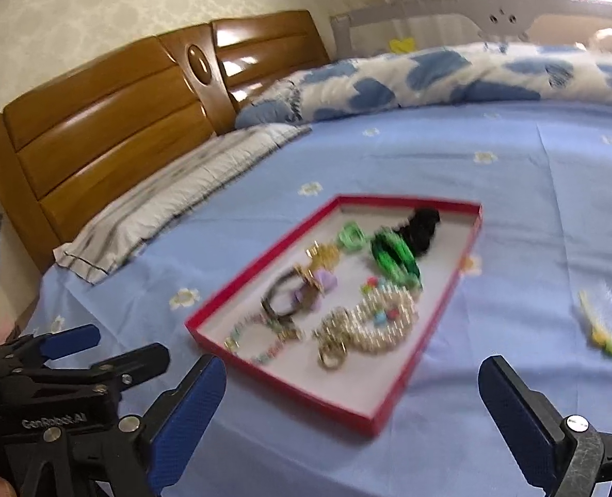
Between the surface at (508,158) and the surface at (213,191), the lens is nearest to the surface at (508,158).
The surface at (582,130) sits 18.9 inches from the camera.
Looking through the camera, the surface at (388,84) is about 34.7 inches away.
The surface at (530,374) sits 6.5 inches from the camera.
